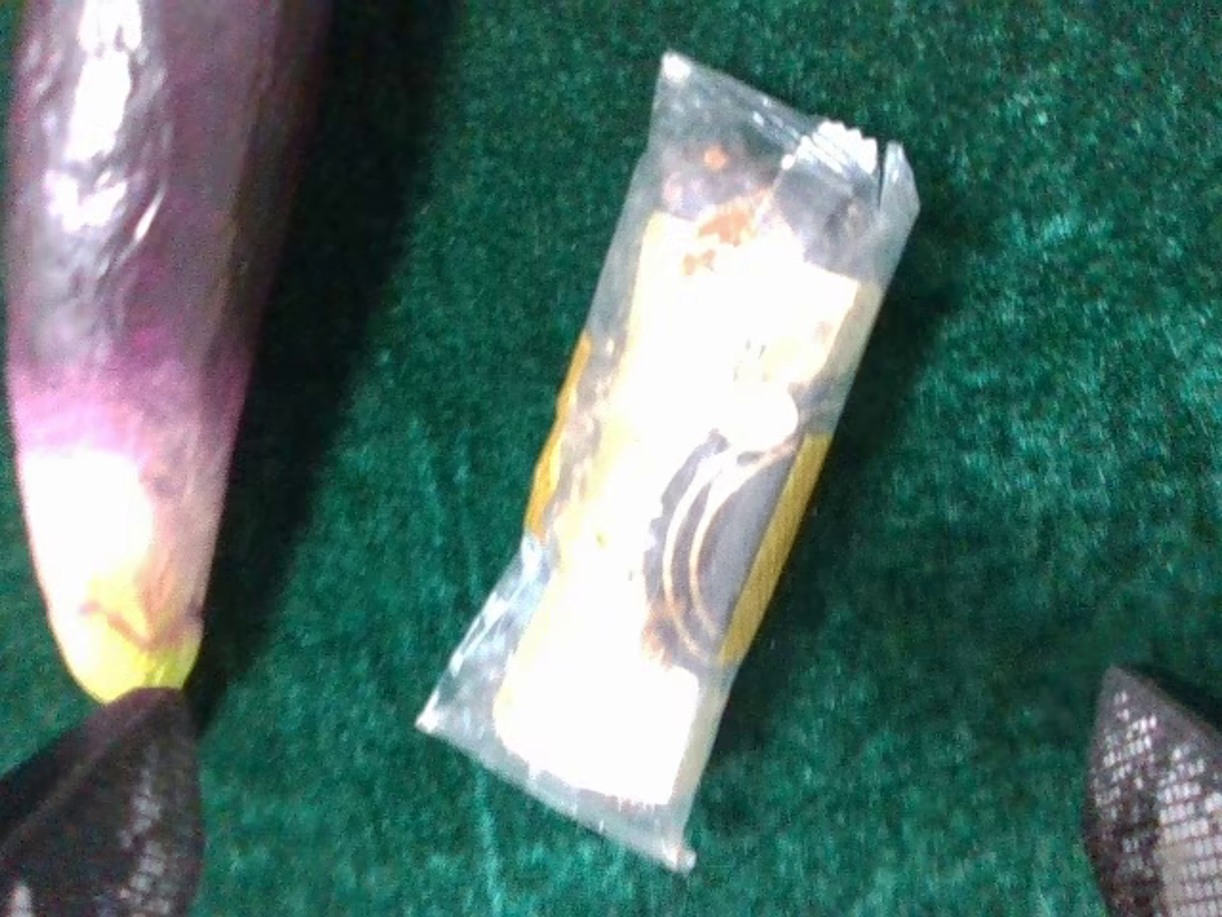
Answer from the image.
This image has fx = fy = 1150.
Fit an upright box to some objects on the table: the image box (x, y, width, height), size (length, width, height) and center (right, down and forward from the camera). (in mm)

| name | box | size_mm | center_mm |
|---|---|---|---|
| clear plastic snack package | [416, 52, 502, 819] | [130, 50, 33] | [8, 3, 198] |

